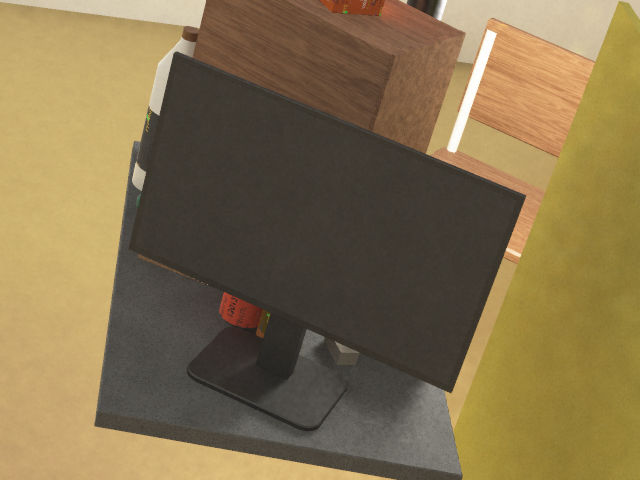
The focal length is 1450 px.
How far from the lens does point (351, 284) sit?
209.4 centimetres

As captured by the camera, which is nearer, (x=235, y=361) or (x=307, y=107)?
(x=307, y=107)

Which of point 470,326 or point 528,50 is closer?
point 470,326

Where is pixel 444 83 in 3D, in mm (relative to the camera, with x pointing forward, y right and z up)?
(2407, 207, 260)

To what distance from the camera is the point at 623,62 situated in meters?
2.62

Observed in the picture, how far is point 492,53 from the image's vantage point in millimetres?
3856

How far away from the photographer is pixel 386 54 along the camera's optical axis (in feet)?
7.25

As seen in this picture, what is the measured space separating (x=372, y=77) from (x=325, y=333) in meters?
0.41

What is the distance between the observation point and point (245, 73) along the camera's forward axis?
2376mm

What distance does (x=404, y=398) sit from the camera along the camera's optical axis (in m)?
2.27

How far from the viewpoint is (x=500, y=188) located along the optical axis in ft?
6.41

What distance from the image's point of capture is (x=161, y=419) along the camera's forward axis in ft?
6.76

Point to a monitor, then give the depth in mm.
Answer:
(315,240), 2087 mm

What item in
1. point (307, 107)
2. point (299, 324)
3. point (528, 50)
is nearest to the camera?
point (307, 107)

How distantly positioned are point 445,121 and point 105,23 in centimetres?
130.5

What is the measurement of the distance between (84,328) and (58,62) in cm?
157.4

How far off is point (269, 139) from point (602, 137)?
0.84m

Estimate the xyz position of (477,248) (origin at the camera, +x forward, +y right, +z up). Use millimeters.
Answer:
(1999, 217, -12)
